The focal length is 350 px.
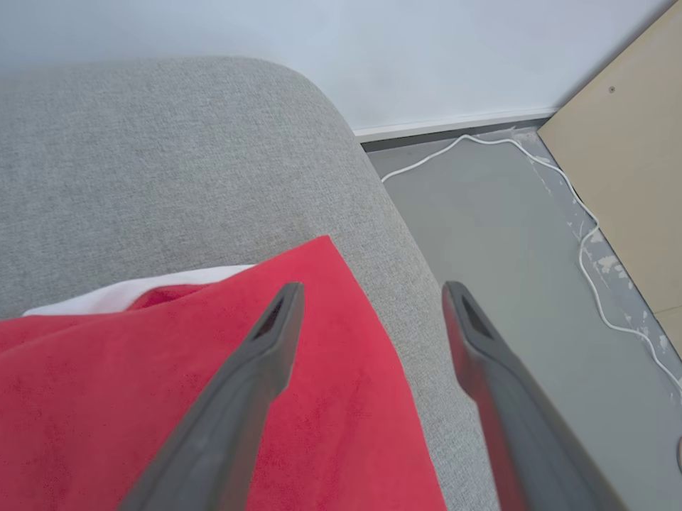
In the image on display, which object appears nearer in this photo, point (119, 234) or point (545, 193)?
point (119, 234)

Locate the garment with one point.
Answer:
(177, 397)

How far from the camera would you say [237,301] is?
172 mm

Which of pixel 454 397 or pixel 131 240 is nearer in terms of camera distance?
pixel 131 240

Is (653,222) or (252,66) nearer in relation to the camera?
(252,66)

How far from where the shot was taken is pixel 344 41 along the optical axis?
455mm

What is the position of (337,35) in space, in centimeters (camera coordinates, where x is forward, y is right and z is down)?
(44.1, -0.4, -27.9)

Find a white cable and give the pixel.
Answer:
(584, 266)

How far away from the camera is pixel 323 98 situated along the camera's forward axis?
1.067 feet

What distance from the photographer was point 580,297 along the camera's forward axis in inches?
27.87

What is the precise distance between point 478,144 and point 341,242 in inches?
27.73

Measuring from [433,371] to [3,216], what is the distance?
0.263 m

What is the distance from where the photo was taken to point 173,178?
23.4 centimetres

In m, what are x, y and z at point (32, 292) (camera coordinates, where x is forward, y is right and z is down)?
(0.183, -0.150, 0.018)

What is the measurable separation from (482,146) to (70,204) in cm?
82.3

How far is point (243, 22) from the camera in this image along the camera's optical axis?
0.386 metres

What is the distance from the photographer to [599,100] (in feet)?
2.386

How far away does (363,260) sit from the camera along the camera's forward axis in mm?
257

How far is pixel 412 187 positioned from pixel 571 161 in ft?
1.507
